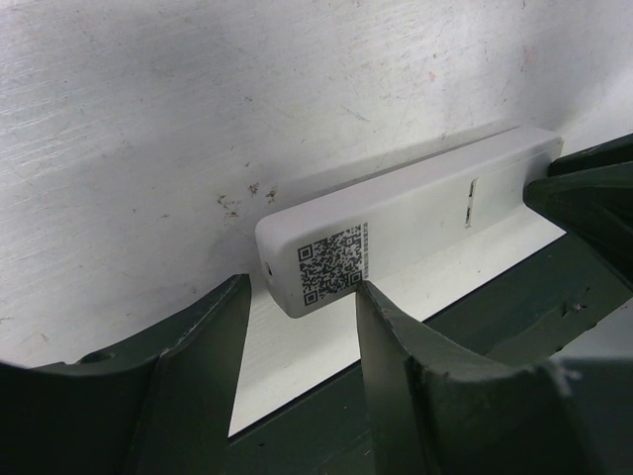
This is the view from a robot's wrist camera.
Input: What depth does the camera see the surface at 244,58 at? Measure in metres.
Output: 0.119 metres
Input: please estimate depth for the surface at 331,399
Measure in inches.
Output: 8.6 inches
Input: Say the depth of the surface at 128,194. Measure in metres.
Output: 0.121 metres
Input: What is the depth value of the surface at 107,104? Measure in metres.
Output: 0.108 metres
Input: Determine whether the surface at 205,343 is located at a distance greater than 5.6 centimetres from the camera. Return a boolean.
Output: true
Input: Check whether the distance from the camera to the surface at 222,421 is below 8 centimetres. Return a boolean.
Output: false
